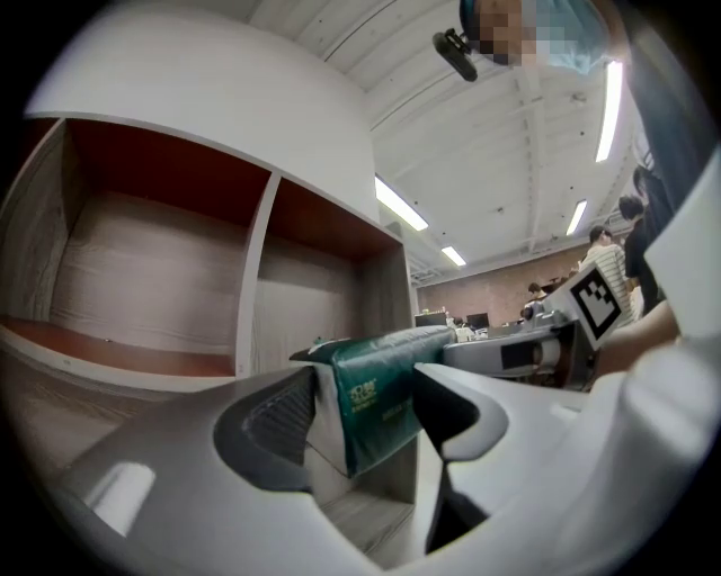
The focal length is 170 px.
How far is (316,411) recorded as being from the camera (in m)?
0.102

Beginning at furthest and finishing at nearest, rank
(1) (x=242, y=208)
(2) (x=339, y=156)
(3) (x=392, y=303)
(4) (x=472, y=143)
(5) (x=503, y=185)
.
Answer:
(5) (x=503, y=185)
(4) (x=472, y=143)
(2) (x=339, y=156)
(3) (x=392, y=303)
(1) (x=242, y=208)

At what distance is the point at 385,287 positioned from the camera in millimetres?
342

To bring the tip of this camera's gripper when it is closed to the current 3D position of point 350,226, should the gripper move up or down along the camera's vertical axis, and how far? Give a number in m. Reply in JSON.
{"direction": "up", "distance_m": 0.151}

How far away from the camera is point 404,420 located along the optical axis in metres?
0.106

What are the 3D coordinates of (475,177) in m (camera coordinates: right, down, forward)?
(1.507, -1.453, 1.779)

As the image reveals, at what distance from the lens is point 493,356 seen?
0.110m

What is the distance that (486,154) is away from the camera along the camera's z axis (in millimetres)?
1432

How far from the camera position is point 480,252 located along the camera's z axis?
3685mm

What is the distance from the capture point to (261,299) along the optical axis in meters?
0.242

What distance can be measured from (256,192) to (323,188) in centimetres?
25.3

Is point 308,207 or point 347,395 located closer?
point 347,395

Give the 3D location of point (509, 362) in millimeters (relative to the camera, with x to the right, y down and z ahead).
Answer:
(118, 62, 104)

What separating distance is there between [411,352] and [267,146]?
0.475 metres

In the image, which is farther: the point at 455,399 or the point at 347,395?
the point at 347,395

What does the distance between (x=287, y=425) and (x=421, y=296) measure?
16.833 feet

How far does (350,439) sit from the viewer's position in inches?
3.30

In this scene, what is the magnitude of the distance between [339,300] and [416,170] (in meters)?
2.160

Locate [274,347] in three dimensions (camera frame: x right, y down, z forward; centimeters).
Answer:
(-13.7, 9.5, 23.8)

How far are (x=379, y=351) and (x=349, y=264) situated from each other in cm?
30.6

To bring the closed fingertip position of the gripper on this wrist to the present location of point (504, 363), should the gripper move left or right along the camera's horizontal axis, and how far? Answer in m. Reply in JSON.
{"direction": "right", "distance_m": 0.106}

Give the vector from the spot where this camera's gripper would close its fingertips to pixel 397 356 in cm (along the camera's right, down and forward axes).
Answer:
(1.6, -0.5, 0.1)

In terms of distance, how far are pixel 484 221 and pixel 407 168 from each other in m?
2.075

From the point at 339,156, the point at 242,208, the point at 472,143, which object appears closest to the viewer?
the point at 242,208

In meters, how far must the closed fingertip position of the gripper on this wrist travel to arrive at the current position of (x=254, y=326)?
0.205

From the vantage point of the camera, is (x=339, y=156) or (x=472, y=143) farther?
(x=472, y=143)

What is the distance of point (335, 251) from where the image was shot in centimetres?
34.8
